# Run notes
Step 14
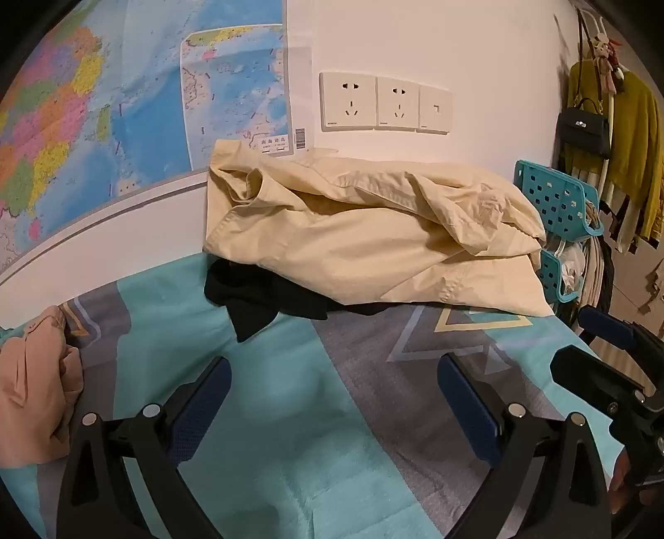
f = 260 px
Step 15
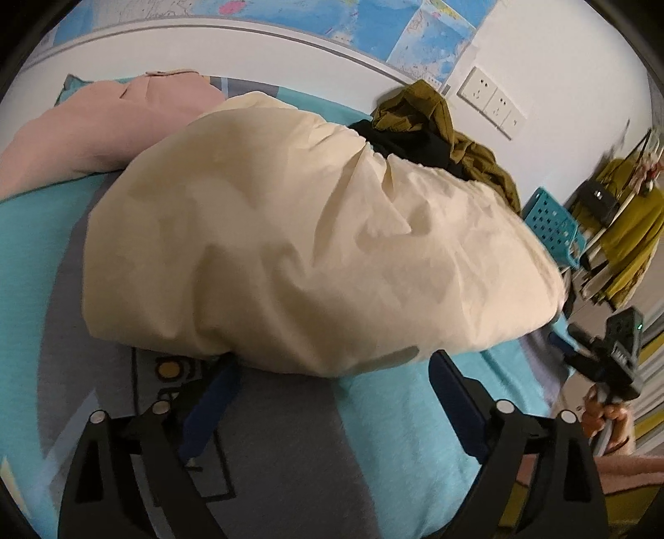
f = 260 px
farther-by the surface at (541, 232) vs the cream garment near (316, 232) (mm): 534
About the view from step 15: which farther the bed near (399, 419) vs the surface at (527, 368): surface at (527, 368)
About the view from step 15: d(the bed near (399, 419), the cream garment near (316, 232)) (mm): 112
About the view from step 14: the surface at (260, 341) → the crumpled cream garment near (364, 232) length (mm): 155
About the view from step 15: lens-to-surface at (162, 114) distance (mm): 148
